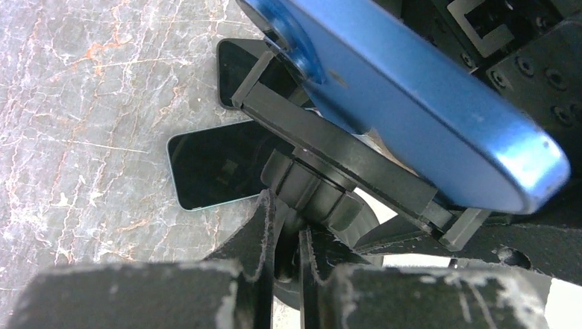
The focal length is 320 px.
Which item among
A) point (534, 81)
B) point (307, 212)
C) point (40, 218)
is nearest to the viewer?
point (534, 81)

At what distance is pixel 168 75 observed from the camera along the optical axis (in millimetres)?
304

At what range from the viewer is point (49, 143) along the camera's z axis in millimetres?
276

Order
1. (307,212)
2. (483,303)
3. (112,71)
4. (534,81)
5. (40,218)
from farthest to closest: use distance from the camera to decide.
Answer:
(112,71) → (40,218) → (307,212) → (534,81) → (483,303)

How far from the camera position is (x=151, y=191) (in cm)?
28.6

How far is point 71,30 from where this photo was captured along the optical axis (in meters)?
0.294

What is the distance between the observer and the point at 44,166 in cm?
27.3

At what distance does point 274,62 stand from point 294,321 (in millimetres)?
80

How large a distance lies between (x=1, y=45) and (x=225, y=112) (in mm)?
198

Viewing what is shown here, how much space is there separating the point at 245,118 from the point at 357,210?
0.720ft

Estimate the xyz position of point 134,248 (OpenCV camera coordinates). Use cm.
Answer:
(-13.3, 7.1, 27.6)

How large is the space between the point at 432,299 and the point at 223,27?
338 mm

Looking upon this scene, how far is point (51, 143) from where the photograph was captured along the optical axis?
276 millimetres

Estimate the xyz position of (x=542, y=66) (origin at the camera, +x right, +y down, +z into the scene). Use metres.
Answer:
(0.062, -0.024, 0.078)

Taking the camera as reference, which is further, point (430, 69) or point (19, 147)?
point (19, 147)

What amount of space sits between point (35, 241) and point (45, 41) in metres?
0.175

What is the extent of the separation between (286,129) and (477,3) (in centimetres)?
7.0

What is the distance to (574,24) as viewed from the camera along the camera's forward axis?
0.211 feet

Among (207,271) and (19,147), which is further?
(19,147)

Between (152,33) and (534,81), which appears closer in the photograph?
(534,81)

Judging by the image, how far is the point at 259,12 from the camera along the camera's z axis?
6.8 centimetres

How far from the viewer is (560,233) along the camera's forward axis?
3.16 inches

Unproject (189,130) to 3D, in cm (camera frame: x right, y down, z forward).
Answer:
(-9.4, -3.1, 30.0)
